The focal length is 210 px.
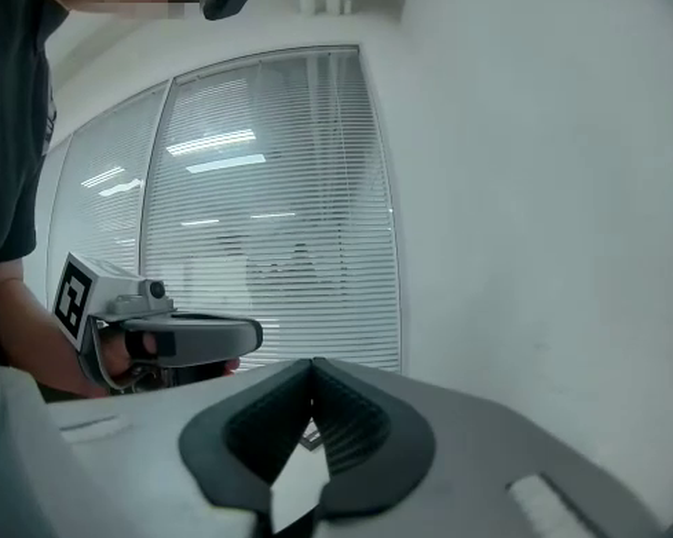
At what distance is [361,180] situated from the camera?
2.563ft

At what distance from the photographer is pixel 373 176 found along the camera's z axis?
78.3 centimetres

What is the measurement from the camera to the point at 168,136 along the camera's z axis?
2.427 feet

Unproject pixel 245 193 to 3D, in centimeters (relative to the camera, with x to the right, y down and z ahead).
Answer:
(-36.6, -30.7, 76.0)

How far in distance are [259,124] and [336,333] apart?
3.128 feet

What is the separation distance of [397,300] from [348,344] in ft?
0.80

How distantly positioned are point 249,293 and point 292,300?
170mm

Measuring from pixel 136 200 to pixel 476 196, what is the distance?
58.38 inches

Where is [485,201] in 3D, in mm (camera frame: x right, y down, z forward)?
(523, -224, 635)

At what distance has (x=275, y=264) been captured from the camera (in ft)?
2.51

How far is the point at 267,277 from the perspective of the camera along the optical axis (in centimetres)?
76.2

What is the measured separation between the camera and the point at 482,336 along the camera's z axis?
2.144 feet

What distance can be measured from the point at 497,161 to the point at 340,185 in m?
0.56

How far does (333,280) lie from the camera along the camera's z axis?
0.77 meters

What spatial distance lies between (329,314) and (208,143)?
934 mm

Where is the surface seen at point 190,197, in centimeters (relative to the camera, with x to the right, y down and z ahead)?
(-63.4, -30.9, 74.5)

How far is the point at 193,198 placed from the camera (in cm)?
74.6

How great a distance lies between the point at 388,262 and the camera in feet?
2.55
